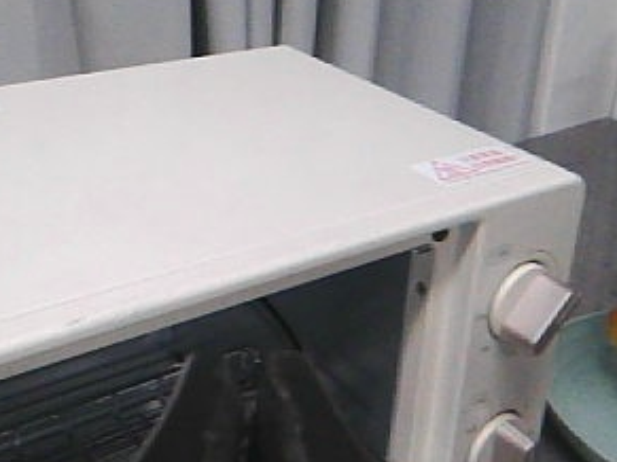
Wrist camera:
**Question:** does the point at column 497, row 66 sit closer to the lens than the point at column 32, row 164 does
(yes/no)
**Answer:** no

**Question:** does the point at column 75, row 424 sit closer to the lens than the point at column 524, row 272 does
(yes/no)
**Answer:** no

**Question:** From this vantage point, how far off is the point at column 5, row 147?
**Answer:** about 41.8 centimetres

